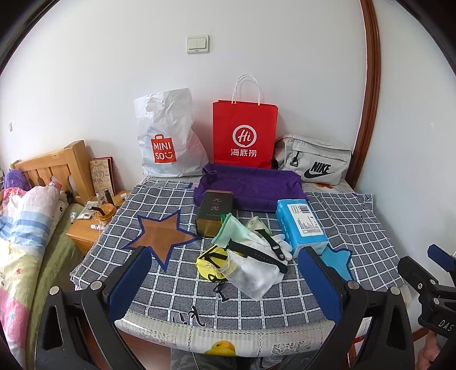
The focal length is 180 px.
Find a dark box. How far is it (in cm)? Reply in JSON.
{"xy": [217, 202], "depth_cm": 43.9}
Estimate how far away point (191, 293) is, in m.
0.302
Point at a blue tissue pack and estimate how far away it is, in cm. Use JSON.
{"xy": [301, 228], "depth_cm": 37.9}
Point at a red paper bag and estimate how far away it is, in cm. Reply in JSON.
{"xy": [242, 126], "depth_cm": 57.8}
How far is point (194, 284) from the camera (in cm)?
31.9
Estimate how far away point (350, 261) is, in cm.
34.7
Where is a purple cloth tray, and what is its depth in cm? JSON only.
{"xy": [257, 189], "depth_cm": 59.6}
